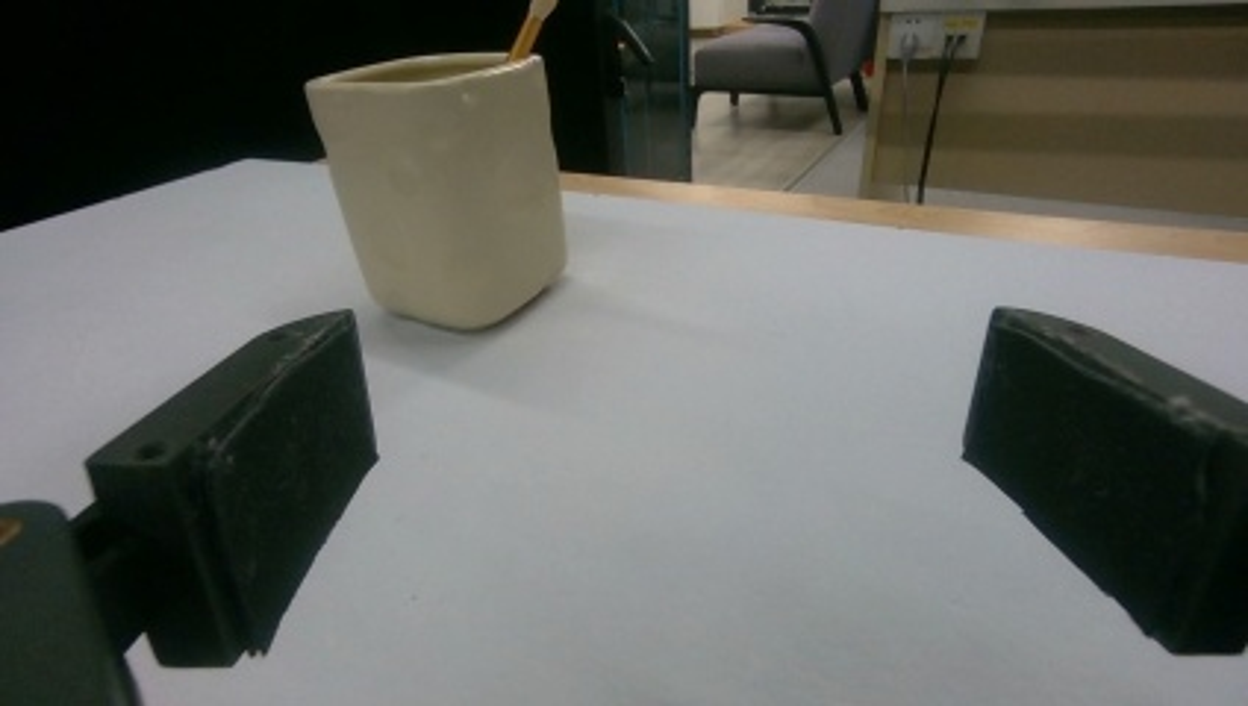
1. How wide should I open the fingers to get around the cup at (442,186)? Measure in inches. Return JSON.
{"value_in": 3.8}
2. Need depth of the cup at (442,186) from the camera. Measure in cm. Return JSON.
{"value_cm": 25.1}
